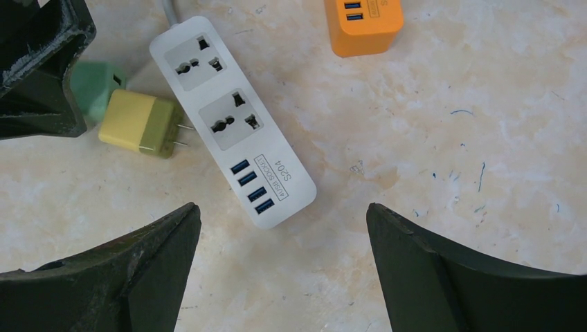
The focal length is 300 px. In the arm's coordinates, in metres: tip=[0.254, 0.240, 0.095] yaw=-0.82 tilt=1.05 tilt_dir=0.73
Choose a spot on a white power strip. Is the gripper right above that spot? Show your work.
White power strip: pixel (266, 173)
Going straight down, the gripper lands at: (283, 212)
Gap right in the picture ≈ -0.012 m
Gap up in the picture ≈ 0.026 m
Picture right, in the arm's axes = (cos(yaw), sin(yaw)) = (cos(-0.82), sin(-0.82)) = (0.682, -0.731)
Picture up, in the arm's axes = (-sin(yaw), cos(yaw)) = (0.731, 0.682)
Move = gap right × picture right + gap up × picture up = -0.012 × (0.682, -0.731) + 0.026 × (0.731, 0.682) = (0.011, 0.027) m
Target = tip + move = (0.254, 0.240) + (0.011, 0.027) = (0.265, 0.267) m
Length of the move = √(0.011² + 0.027²) = 0.029 m
Lined up (within 0.02 m)? 0.029 ≥ 0.02, so no
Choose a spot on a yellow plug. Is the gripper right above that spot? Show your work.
Yellow plug: pixel (143, 117)
Going straight down, the gripper lands at: (283, 212)
Gap right in the picture ≈ -0.098 m
Gap up in the picture ≈ 0.065 m
Picture right, in the arm's axes = (cos(yaw), sin(yaw)) = (cos(-0.82), sin(-0.82)) = (0.682, -0.731)
Picture up, in the arm's axes = (-sin(yaw), cos(yaw)) = (0.731, 0.682)
Move = gap right × picture right + gap up × picture up = -0.098 × (0.682, -0.731) + 0.065 × (0.731, 0.682) = (-0.019, 0.116) m
Target = tip + move = (0.254, 0.240) + (-0.019, 0.116) = (0.235, 0.356) m
Length of the move = √((-0.019)² + 0.116²) = 0.118 m
Lined up (within 0.02 m)? 0.118 ≥ 0.02, so no
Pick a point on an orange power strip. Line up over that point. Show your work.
Orange power strip: pixel (365, 21)
Going straight down, the gripper lands at: (283, 212)
Gap right in the picture ≈ 0.058 m
Gap up in the picture ≈ 0.139 m
Picture right, in the arm's axes = (cos(yaw), sin(yaw)) = (cos(-0.82), sin(-0.82)) = (0.682, -0.731)
Picture up, in the arm's axes = (-sin(yaw), cos(yaw)) = (0.731, 0.682)
Move = gap right × picture right + gap up × picture up = 0.058 × (0.682, -0.731) + 0.139 × (0.731, 0.682) = (0.141, 0.052) m
Target = tip + move = (0.254, 0.240) + (0.141, 0.052) = (0.395, 0.292) m
Length of the move = √(0.141² + 0.052²) = 0.150 m
Lined up before moving (within 0.02 m)? 0.150 ≥ 0.02, so no
